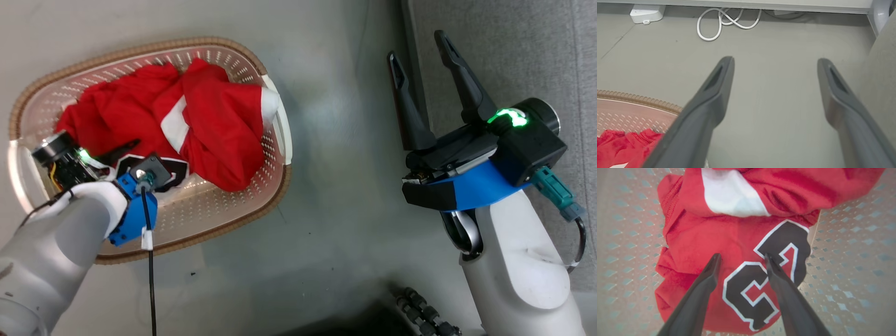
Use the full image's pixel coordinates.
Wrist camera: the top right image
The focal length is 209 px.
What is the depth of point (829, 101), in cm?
8.3
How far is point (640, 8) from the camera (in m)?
0.68
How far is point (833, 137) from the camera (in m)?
0.42
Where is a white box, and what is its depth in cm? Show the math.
Position in the image: (646, 13)
Opposite edges: (630, 14), (663, 15)
Size in the image = √((663 - 630)² + (15 - 14)²) = 33 px
Physical size ≈ 10.3 cm
Distance from the camera = focal length · physical size / size in the image = 209 · 10.3 / 33 = 65.2 cm
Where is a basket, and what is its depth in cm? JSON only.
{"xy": [604, 98], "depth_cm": 31.3}
